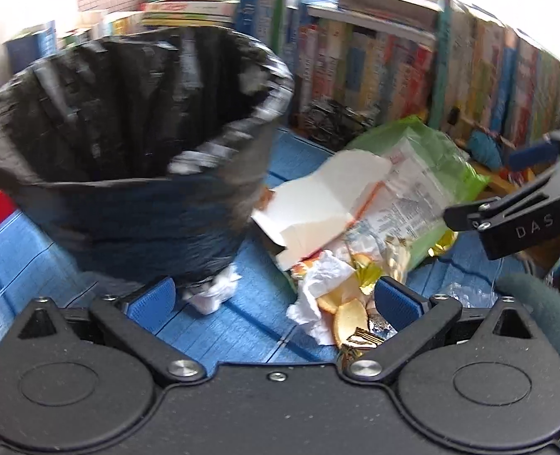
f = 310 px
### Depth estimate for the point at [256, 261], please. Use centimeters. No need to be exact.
37

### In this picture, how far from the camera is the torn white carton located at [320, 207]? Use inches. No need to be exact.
16

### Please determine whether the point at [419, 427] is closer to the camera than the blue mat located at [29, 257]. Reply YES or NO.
YES

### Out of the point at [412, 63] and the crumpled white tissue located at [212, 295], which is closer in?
crumpled white tissue located at [212, 295]

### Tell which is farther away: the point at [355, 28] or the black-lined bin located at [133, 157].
point at [355, 28]

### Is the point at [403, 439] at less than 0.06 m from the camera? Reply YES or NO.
YES

